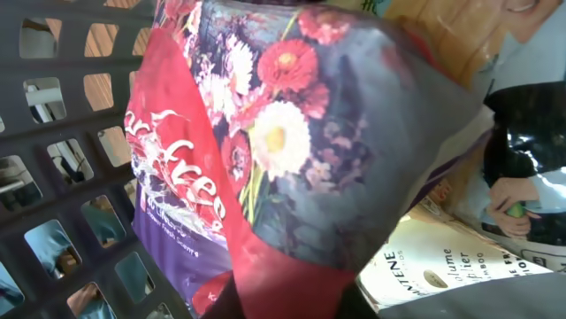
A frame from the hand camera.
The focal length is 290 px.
[request] Does the pale item lettered Pantene at (433, 261) sit beyond the 10 inches mark from the camera? Write 1 for yes and 0 for no.
[reply] 0
[request] Does pixel (79, 110) sit beyond the 10 inches mark from the camera? Write 1 for yes and 0 for no.
[reply] 0
[request] Does pixel (133, 291) sit beyond the 3.3 inches mark from the camera? Write 1 for yes and 0 for no.
[reply] 1
[request] Does pixel (1, 197) sit beyond the 10 inches mark from the camera? Write 1 for yes and 0 for no.
[reply] 0
[request] Does pixel (77, 200) sit beyond the 10 inches mark from the camera? Write 1 for yes and 0 for no.
[reply] 0
[request] Does pixel (159, 271) sit beyond the 3 inches mark from the camera? Write 1 for yes and 0 for no.
[reply] 1
